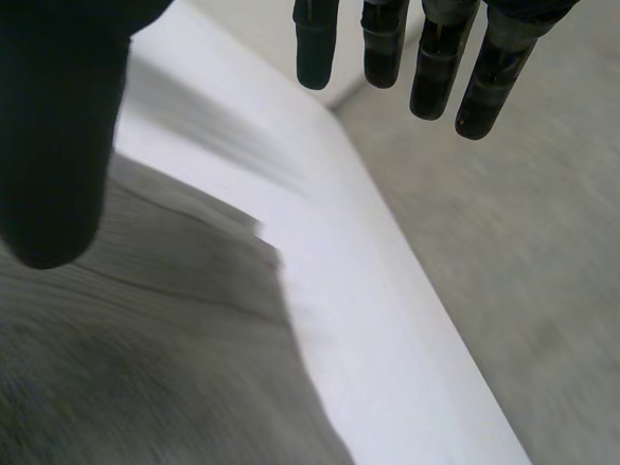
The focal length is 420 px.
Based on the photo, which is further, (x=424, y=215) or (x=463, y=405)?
(x=424, y=215)

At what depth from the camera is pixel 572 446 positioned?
532mm

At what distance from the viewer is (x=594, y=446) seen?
1.704 feet

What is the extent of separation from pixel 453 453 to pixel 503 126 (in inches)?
20.17

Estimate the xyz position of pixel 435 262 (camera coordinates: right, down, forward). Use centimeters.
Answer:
(20.8, 4.9, 69.9)

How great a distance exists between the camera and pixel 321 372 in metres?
0.311

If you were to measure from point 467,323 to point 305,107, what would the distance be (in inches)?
18.34

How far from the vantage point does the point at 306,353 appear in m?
0.310

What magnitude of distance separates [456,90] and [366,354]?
0.563m

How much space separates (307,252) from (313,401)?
0.164 meters

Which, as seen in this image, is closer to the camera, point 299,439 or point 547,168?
point 299,439

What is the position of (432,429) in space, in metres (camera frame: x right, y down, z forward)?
(0.114, 0.183, 0.388)

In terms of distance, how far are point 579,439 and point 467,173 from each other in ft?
1.331

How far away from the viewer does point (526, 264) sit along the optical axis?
2.016 feet

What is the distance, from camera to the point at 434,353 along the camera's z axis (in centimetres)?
51.1

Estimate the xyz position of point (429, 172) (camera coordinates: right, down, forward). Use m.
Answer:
(0.212, -0.107, 0.746)

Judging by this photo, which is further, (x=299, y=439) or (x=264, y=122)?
(x=264, y=122)

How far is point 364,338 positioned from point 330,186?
0.846 feet

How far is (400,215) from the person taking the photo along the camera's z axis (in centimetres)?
76.0

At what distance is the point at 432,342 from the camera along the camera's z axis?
532 mm

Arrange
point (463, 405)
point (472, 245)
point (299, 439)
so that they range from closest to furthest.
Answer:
point (299, 439), point (463, 405), point (472, 245)

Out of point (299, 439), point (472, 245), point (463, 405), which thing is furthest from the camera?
point (472, 245)

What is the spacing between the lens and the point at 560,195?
1.996 feet
